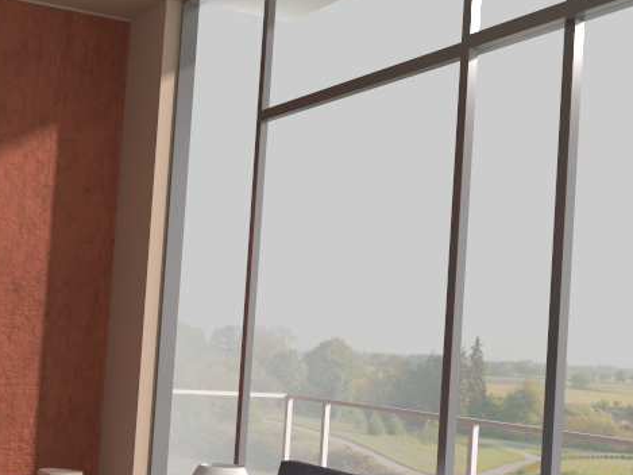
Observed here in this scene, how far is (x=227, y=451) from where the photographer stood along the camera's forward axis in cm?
2344

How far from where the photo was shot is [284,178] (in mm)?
23791

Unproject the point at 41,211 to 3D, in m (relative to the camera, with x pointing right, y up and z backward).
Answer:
(-1.51, 0.14, -6.65)

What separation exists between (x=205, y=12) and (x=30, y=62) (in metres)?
18.2

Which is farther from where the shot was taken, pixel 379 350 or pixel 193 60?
pixel 379 350

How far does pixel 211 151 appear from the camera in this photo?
24160 millimetres

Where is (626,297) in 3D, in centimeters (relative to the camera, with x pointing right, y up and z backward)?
(581, -112, -2221)

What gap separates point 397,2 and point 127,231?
17.9 metres

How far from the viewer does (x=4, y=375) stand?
21.3 feet

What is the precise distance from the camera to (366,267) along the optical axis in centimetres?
2327

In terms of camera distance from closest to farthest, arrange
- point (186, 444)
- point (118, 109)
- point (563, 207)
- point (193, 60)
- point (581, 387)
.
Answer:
1. point (563, 207)
2. point (193, 60)
3. point (118, 109)
4. point (581, 387)
5. point (186, 444)

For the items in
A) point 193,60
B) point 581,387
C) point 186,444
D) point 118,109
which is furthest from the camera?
point 186,444

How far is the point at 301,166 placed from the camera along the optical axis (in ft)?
77.9

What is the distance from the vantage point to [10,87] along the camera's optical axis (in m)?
6.61

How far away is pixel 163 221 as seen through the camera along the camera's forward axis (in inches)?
251

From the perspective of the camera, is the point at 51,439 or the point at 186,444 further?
the point at 186,444

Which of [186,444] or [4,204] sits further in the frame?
[186,444]

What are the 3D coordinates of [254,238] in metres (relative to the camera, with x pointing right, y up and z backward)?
(-0.28, 0.00, -5.50)

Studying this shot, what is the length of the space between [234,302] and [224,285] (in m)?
0.40

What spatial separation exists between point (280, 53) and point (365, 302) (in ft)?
17.3

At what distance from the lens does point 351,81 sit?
15.8 feet

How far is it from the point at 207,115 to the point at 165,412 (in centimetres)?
1833

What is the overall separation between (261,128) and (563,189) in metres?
2.25
